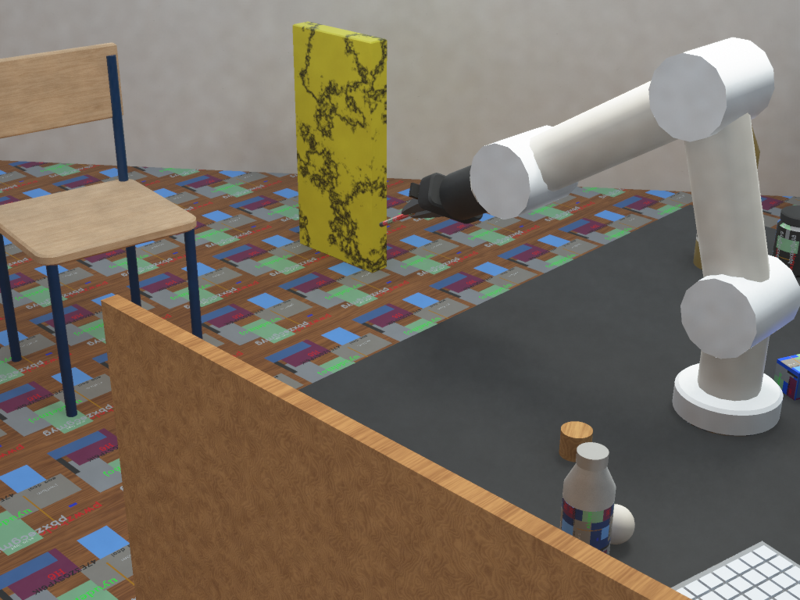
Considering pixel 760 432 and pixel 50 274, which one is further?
pixel 50 274

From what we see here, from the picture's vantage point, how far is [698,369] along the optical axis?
1409mm

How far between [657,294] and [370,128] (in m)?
2.053

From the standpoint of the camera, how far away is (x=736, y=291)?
1267 millimetres

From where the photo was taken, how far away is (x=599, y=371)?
1.476 metres

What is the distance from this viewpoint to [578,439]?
127.3 cm

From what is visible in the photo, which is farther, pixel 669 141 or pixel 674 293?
pixel 674 293

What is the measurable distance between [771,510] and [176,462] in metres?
0.624

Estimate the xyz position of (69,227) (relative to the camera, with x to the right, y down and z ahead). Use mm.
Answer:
(-853, -186, 2955)

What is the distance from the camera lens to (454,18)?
4.384 m

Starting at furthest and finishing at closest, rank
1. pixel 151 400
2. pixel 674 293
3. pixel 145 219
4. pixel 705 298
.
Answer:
pixel 145 219 → pixel 674 293 → pixel 705 298 → pixel 151 400

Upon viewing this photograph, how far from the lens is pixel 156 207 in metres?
3.091

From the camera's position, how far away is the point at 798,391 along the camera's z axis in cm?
140.8

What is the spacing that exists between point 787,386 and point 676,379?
0.147m

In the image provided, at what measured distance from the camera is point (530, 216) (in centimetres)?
430.9

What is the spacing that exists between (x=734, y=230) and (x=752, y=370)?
17.2cm

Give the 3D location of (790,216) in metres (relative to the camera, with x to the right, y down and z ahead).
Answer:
(0.584, -0.126, 1.715)

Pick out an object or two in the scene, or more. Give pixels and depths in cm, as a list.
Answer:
- bottle [589,498]: 107.0 cm
